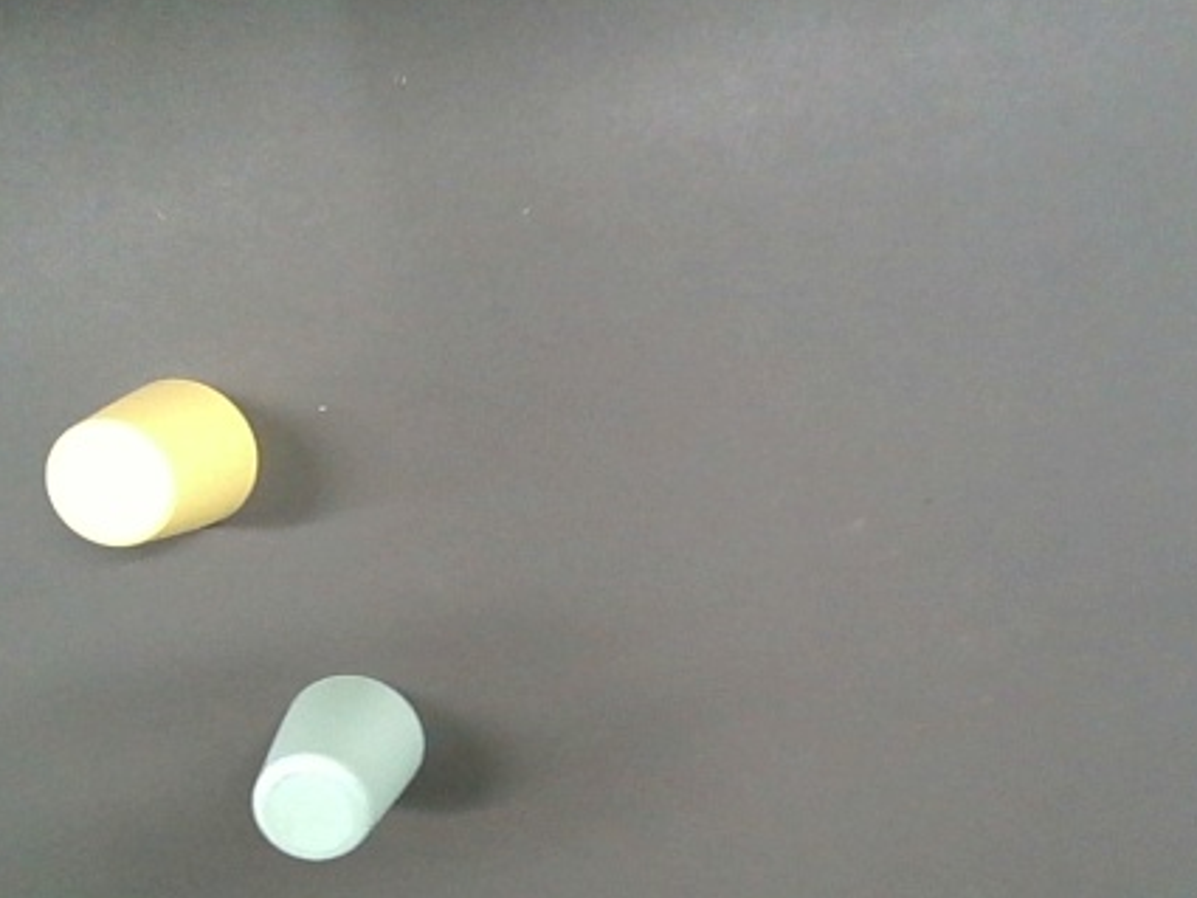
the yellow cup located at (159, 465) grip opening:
2.6 in
